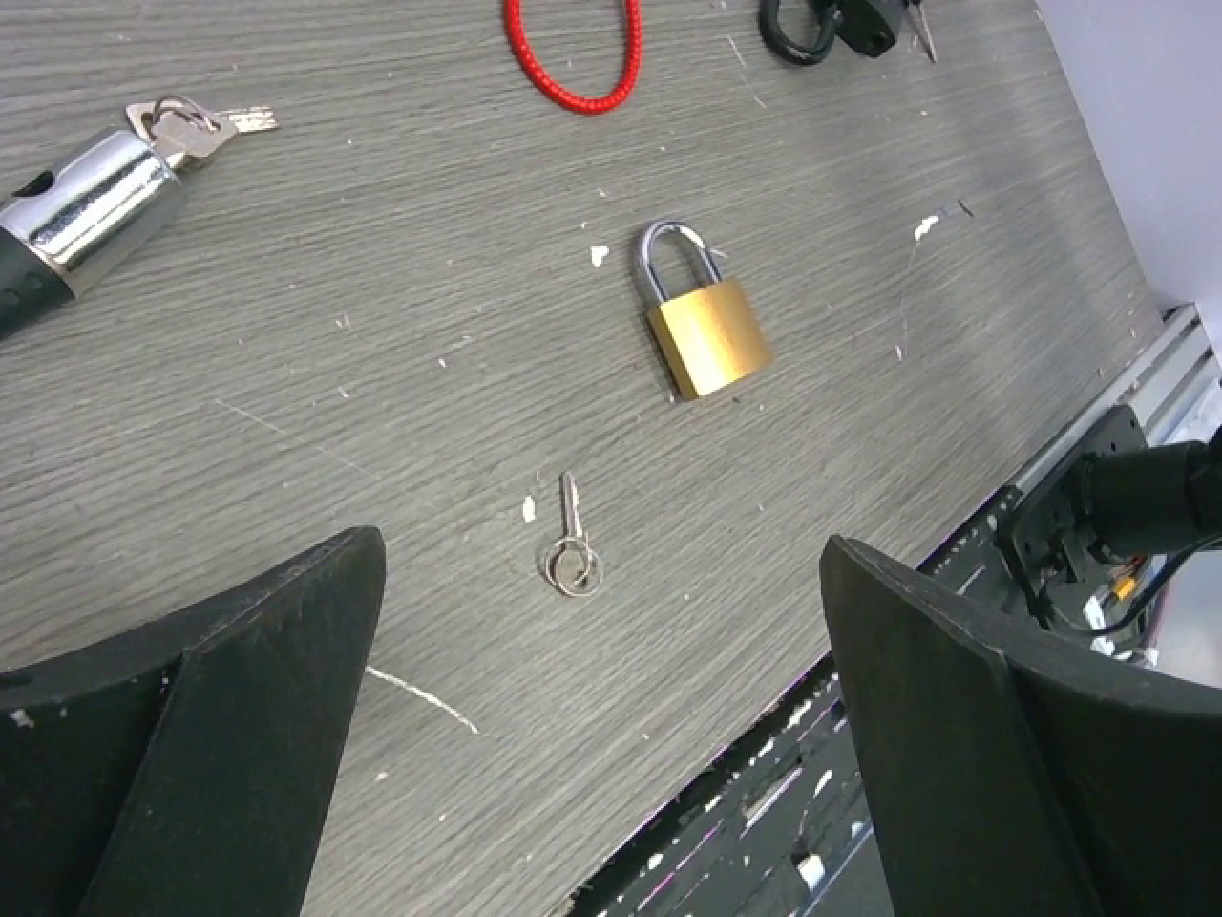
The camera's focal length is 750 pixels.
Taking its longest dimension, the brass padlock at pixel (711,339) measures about 74 millimeters.
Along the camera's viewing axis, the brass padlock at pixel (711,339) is 294 millimeters out.
